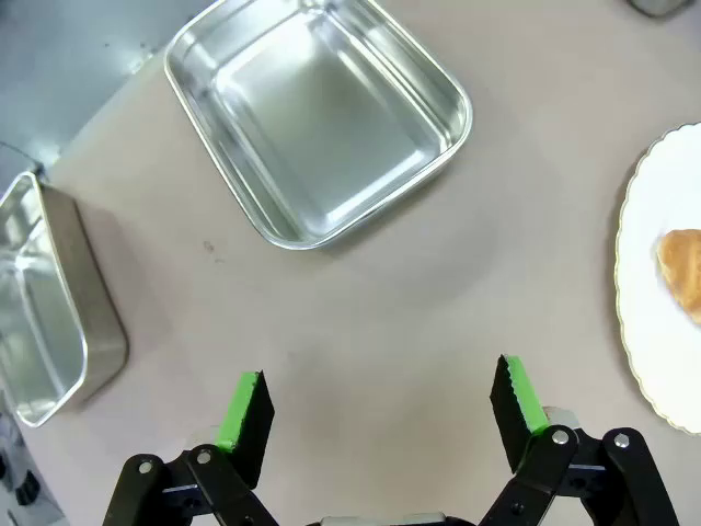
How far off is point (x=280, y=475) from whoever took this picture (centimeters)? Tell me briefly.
It's roughly 23.9 cm from the lens.
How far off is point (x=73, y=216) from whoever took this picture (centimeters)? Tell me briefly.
It's roughly 27.1 cm from the lens.
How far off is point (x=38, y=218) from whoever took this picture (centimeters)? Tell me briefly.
It's roughly 28.0 cm from the lens.
